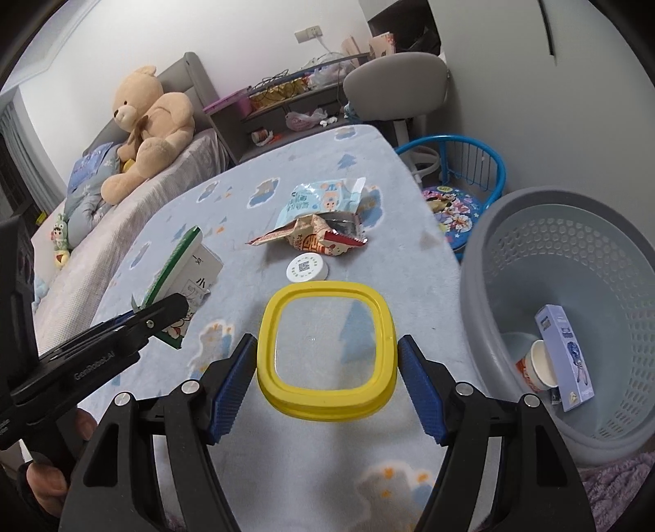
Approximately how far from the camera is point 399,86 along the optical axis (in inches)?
22.89

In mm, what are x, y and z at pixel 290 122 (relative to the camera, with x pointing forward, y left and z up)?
(1091, 186, 763)

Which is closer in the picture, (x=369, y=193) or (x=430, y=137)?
(x=369, y=193)

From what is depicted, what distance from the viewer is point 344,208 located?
0.843 feet

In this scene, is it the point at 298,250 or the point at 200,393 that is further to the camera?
the point at 298,250

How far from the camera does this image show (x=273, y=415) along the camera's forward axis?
16.1 cm

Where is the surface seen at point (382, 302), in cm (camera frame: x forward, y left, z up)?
(11.6, -2.6, -1.3)

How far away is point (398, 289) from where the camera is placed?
0.198 meters

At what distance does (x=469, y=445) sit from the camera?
47mm

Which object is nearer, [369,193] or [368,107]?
[369,193]

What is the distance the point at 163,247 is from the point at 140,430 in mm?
469

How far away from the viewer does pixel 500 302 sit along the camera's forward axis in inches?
10.88

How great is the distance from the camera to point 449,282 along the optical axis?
18.5cm

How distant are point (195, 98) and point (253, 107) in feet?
1.384

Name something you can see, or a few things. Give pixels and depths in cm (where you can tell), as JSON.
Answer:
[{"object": "lilac box", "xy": [567, 360]}, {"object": "yellow-rimmed clear lid", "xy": [326, 352]}, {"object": "small white cap", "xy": [307, 268], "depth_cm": 23.0}, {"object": "grey perforated basket", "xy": [573, 254]}, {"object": "teddy bear", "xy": [152, 123], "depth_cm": 102.0}, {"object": "pale blue snack bag", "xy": [324, 201], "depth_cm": 27.0}]

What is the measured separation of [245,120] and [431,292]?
148.6cm

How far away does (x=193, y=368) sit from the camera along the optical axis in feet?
0.696

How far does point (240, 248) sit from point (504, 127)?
2.192 feet
